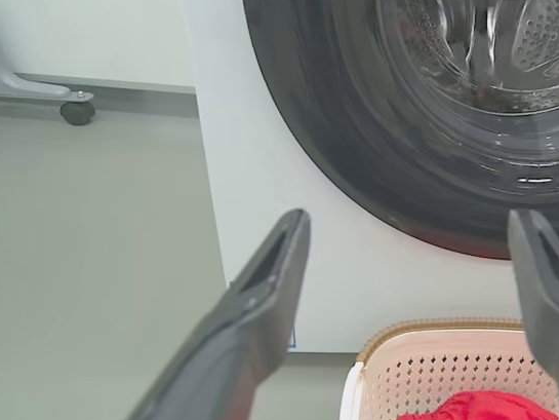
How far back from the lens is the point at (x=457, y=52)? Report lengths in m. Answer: 0.437
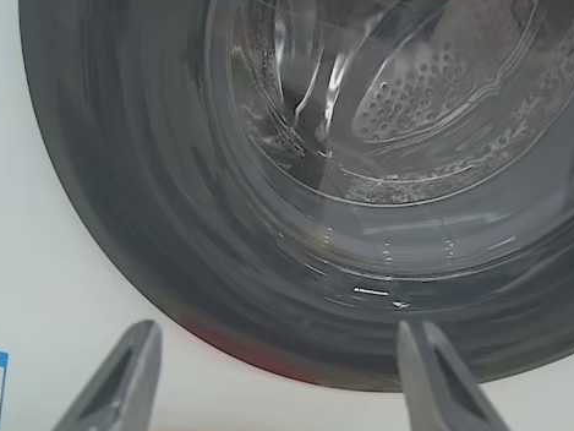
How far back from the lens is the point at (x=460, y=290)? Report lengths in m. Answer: 0.471
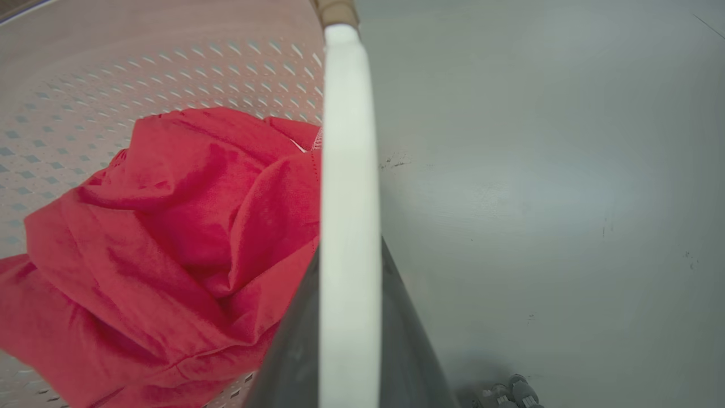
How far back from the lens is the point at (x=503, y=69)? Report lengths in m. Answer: 0.276
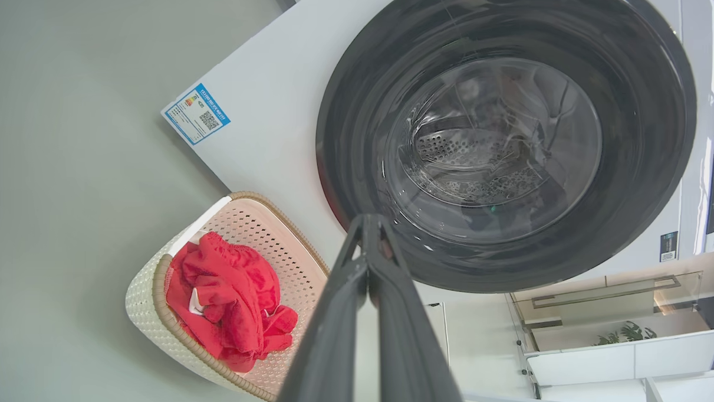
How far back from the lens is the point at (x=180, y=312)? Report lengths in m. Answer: 0.377
